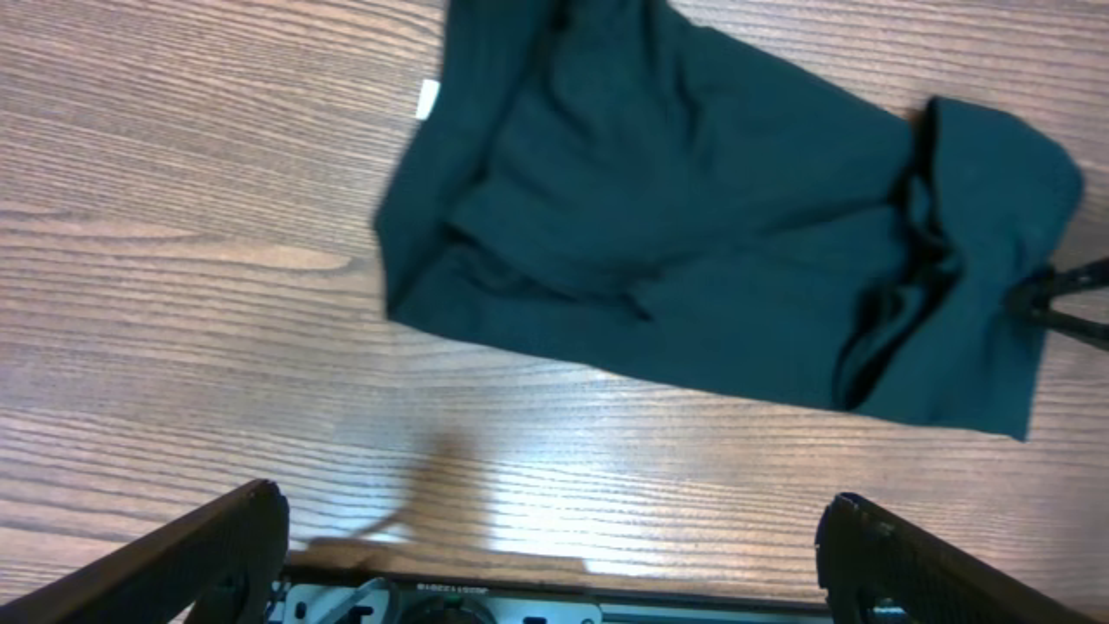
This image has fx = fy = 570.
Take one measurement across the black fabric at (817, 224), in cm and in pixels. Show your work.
True span ≈ 45.9 cm
Opposite edges: (414, 140), (1038, 271)
Span in the image = √((1038 − 414)² + (271 − 140)²) = 638 px
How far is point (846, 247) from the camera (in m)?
0.394
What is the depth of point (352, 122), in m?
0.349
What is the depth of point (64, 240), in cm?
33.0
